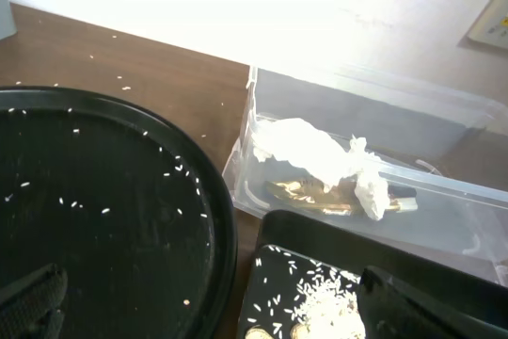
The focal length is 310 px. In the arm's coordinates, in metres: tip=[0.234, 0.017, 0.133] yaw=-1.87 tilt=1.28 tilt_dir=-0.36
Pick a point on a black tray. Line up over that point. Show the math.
Black tray: pixel (308, 231)
Going straight down, the gripper lands: below the image
Offset right in the image ≈ 0.111 m
Offset up in the image ≈ 0.119 m
Image right, in the arm's axes = (cos(yaw), sin(yaw)) = (cos(-1.87), sin(-1.87)) = (-0.295, -0.956)
Image up, in the arm's axes = (-sin(yaw), cos(yaw)) = (0.956, -0.295)
Move = offset right × image right + offset up × image up = 0.111 × (-0.295, -0.956) + 0.119 × (0.956, -0.295) = (0.081, -0.141) m
Target = tip + move = (0.234, 0.017) + (0.081, -0.141) = (0.315, -0.124) m
Distance to move = √(0.081² + (-0.141)²) = 0.163 m
Lined up before the move (within 0.02 m)? 0.163 ≥ 0.02, so no
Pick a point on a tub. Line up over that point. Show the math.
Tub: pixel (439, 122)
Going straight down, the gripper lands: below the image
Offset right in the image ≈ 0.324 m
Offset up in the image ≈ 0.294 m
Image right, in the arm's axes = (cos(yaw), sin(yaw)) = (cos(-1.87), sin(-1.87)) = (-0.295, -0.956)
Image up, in the arm's axes = (-sin(yaw), cos(yaw)) = (0.956, -0.295)
Move = offset right × image right + offset up × image up = 0.324 × (-0.295, -0.956) + 0.294 × (0.956, -0.295) = (0.185, -0.396) m
Target = tip + move = (0.234, 0.017) + (0.185, -0.396) = (0.419, -0.379) m
Distance to move = √(0.185² + (-0.396)²) = 0.437 m
Lined up before the move (within 0.02 m)? 0.437 ≥ 0.02, so no
